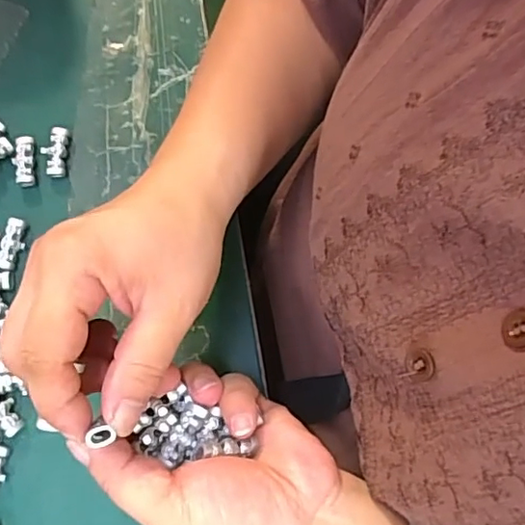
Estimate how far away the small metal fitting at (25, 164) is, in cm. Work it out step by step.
Edges: (22, 136), (24, 187)
Actual span ≈ 3.1 cm
Span in the image = √((24 - 22)² + (187 - 136)²) = 51 px
Focal length ≈ 560 px
Depth = focal length × actual span / span in the image = 560 × 3.1 / 51 = 34.0 cm
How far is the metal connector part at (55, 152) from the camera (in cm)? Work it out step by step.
Edges: (57, 126), (51, 177)
Actual span ≈ 3.1 cm
Span in the image = √((57 - 51)² + (177 - 126)²) = 51 px
Depth = focal length × actual span / span in the image = 560 × 3.1 / 51 = 34.0 cm
